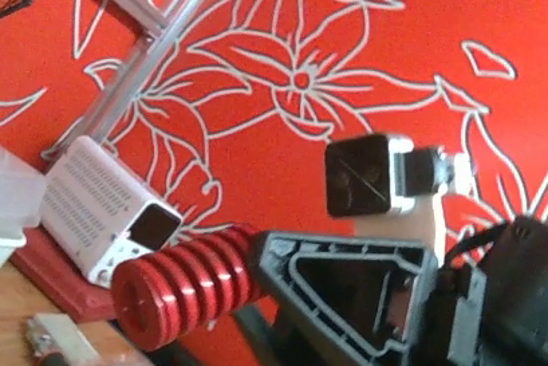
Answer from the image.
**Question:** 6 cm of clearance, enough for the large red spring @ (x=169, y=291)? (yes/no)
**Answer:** Yes

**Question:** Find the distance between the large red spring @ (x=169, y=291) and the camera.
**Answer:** Around 159 mm

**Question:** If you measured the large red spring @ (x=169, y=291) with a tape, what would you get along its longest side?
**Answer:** Around 44 mm

